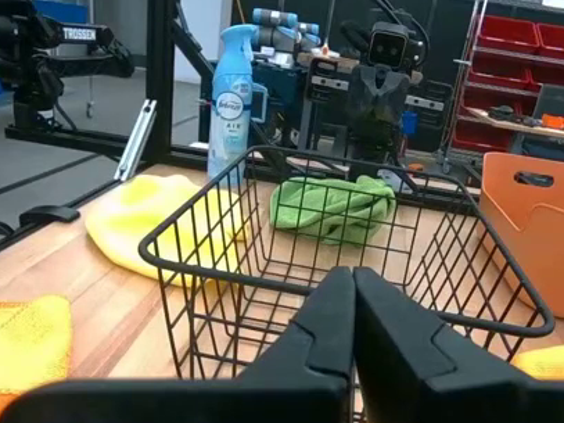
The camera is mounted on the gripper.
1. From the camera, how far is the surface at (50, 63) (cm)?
77.9
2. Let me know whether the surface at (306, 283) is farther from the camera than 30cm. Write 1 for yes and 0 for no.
1
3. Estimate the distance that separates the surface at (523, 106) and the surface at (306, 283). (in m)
3.787
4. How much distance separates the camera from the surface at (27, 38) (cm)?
73.7
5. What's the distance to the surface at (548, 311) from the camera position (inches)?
8.6
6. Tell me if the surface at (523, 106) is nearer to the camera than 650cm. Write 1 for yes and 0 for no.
1
